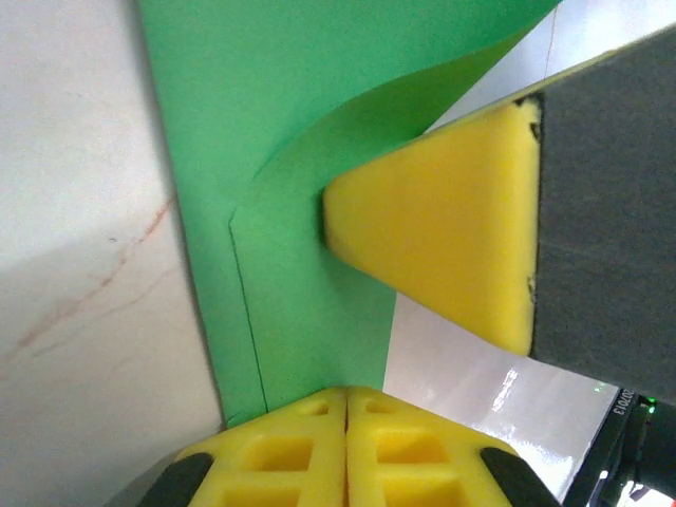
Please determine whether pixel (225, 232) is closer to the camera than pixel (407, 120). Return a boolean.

true

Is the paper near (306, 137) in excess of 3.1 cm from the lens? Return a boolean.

true

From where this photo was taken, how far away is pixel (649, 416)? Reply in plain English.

Somewhere near 27.1 cm.

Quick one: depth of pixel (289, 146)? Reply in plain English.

Pixel (289, 146) sits about 7.4 cm away.

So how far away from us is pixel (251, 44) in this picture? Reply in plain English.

About 6.7 cm from the camera.

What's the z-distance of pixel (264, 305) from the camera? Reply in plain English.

Close to 7.6 cm.

